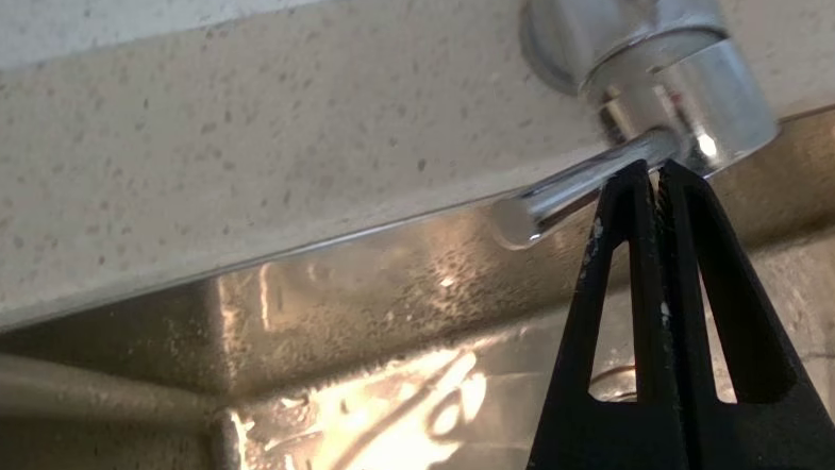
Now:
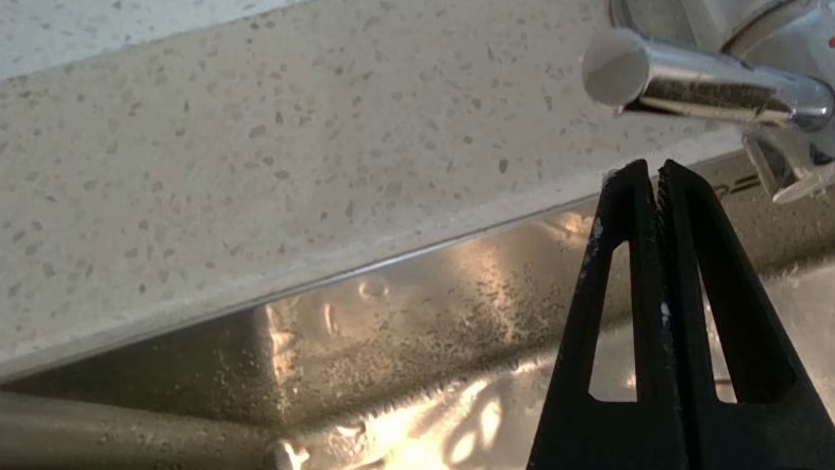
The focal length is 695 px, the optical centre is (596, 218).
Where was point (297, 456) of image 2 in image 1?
[242, 425]
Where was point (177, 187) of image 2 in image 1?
[135, 174]
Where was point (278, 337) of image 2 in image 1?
[226, 310]
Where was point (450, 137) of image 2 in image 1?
[378, 138]
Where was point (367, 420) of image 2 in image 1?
[310, 393]
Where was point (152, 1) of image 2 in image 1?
[118, 12]
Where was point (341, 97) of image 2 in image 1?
[284, 100]
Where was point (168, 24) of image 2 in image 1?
[132, 32]
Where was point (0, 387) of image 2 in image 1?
out of view
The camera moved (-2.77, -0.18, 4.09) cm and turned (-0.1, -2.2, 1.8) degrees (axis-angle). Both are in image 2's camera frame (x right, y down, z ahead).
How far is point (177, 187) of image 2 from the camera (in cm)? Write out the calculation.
Same point in image 1: (135, 174)
Lens distortion: small
With the camera's turn undone = (135, 174) rotated by (0.1, 2.2, -1.8) degrees = (171, 188)
Parallax in x = 171 - 177 = -6 px, too small to triangulate
Depth by eye ~ 23.4 cm
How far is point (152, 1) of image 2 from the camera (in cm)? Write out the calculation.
Same point in image 1: (118, 12)
Lens distortion: small
With the camera's turn undone = (118, 12) rotated by (0.1, 2.2, -1.8) degrees = (150, 30)
Parallax in y = 30 - 1 = 29 px
Pixels from centre = 30 - 218 = -188 px
Depth = (focal length * move down - pixels from centre * move ahead) / parallax = (695 * (-0.18) - (-188) * 4.09) / 29 = (-125.1 - (-768.92)) / 29 = 643.82 / 29 = 22.2 cm
